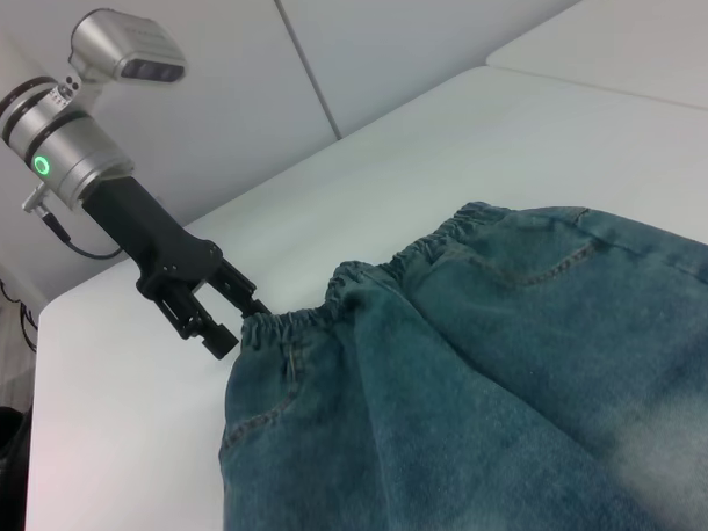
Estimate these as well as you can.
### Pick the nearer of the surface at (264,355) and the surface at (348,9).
the surface at (264,355)

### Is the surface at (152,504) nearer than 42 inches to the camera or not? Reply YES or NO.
YES

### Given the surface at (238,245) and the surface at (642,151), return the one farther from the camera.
the surface at (238,245)

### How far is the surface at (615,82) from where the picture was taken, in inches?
about 25.7 inches

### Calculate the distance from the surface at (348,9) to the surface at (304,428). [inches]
about 20.9 inches

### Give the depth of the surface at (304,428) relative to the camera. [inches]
about 16.1 inches

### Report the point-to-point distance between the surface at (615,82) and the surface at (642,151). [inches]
about 5.6 inches

